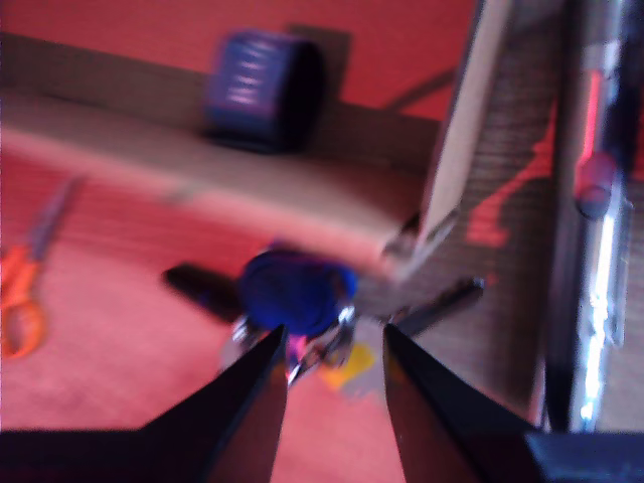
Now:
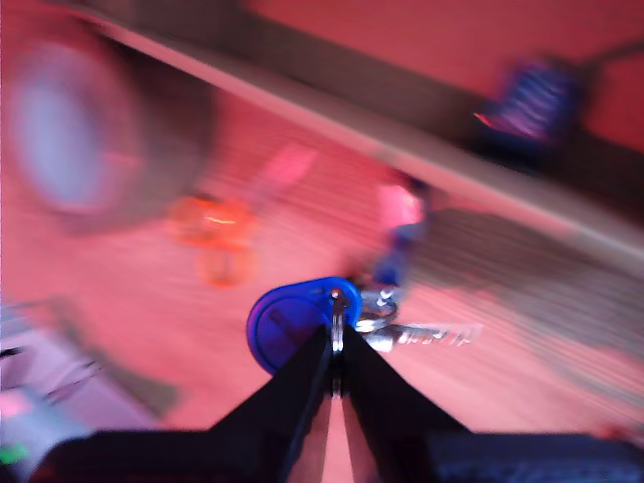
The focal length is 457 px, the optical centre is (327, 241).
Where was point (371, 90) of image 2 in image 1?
[120, 89]
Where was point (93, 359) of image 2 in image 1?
out of view
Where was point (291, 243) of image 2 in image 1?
[72, 288]
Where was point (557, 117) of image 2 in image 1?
[282, 84]
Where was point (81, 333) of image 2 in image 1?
out of view
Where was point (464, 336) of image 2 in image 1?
hidden
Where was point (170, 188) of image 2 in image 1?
out of view
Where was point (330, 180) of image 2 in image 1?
[100, 204]
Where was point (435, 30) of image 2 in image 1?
[171, 11]
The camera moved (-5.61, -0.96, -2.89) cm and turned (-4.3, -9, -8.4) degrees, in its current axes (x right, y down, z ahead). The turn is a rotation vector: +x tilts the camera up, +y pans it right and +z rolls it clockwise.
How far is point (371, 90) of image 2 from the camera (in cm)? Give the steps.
In image 1: (120, 89)
Lens distortion: small
With the camera's turn undone = (120, 89) rotated by (4.3, 9, 8.4) degrees = (222, 36)
Parallax in x = 222 - 371 = -149 px
Pixels from centre = 222 - 327 = -105 px
Depth = (focal length × move right - pixels from centre × move ahead) / parallax = (457 × (-5.61) - (-105) × (-2.89)) / (-149) = (-2563.77 - 303.45) / (-149) = -2867.22 / (-149) = 19.2 cm
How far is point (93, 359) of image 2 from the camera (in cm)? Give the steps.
In image 1: out of view, so can't triangulate
Depth ≈ 34.8 cm
